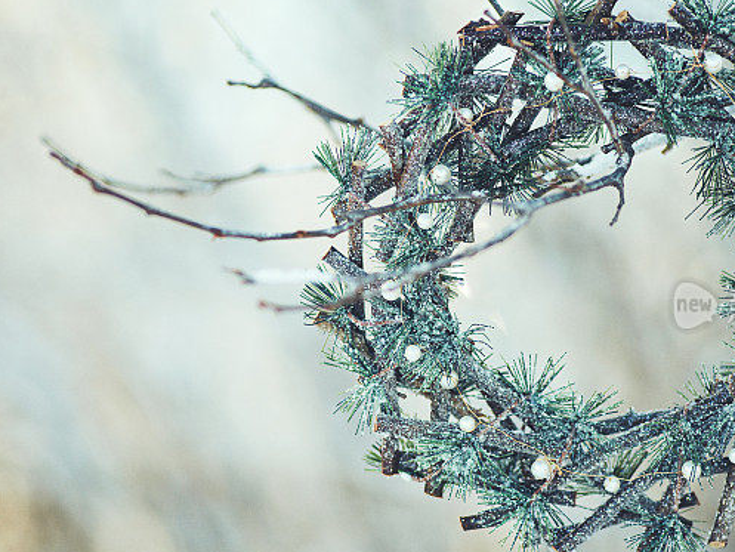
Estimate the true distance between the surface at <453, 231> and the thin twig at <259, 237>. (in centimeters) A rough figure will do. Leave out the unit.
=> 10
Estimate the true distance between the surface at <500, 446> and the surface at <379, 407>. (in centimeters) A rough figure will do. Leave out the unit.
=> 6
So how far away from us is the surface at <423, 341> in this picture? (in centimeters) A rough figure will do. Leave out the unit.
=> 45
